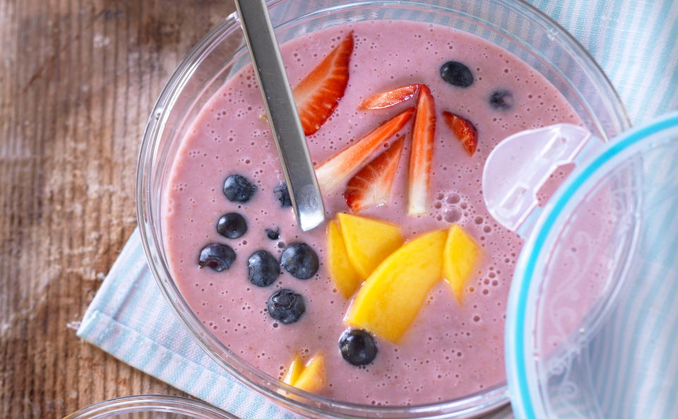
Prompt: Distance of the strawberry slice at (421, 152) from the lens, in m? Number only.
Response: 0.398

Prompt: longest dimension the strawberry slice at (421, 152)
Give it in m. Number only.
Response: 0.041

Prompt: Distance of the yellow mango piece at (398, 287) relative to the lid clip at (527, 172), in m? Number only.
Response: 0.054

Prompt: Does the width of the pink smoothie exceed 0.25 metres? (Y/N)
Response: N.

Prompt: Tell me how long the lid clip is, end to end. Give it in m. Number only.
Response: 0.037

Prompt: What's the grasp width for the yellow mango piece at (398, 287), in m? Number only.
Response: 0.018

